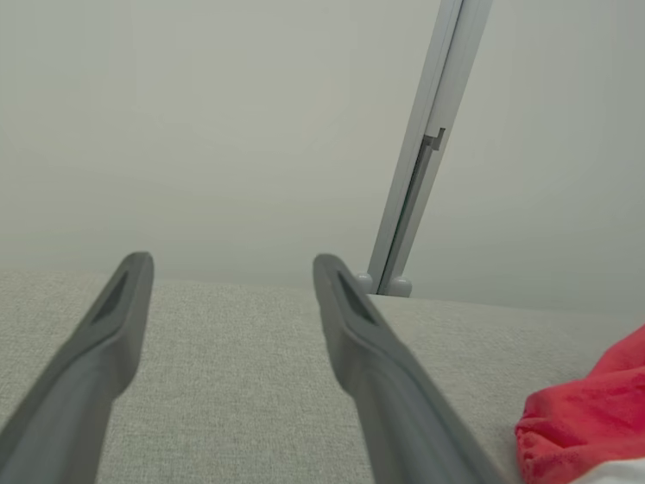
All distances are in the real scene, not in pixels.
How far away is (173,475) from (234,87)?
533mm

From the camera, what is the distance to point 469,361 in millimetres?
378

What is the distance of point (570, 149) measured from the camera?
741 millimetres

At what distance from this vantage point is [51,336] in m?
0.302

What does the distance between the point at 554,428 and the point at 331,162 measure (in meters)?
0.496

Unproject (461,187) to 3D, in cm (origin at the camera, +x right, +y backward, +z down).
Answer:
(22.4, -74.3, -9.1)

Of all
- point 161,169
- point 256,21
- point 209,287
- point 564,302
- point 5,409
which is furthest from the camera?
point 564,302

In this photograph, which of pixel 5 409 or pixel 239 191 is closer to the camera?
pixel 5 409

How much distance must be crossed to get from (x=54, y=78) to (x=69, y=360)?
26.14 inches

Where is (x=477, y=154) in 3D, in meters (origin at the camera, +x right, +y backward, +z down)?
(0.243, -0.721, -0.141)

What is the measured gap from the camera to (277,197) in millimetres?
694

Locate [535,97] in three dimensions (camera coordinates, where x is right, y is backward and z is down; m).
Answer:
(0.319, -0.696, -0.221)

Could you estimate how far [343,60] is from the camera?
0.625 metres

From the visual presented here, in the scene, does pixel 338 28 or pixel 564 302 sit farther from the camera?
pixel 564 302

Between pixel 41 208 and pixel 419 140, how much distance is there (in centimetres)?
62.8

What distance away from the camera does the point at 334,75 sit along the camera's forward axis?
63.2cm

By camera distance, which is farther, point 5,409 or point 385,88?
point 385,88

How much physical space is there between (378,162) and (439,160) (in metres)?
0.098

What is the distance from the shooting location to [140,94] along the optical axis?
0.593 m

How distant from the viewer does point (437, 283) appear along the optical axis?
2.701 ft

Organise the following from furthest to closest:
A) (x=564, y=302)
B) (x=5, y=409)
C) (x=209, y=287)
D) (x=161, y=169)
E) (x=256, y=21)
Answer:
(x=564, y=302)
(x=161, y=169)
(x=256, y=21)
(x=209, y=287)
(x=5, y=409)

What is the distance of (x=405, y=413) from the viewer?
0.069 m

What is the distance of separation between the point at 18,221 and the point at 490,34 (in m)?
0.798
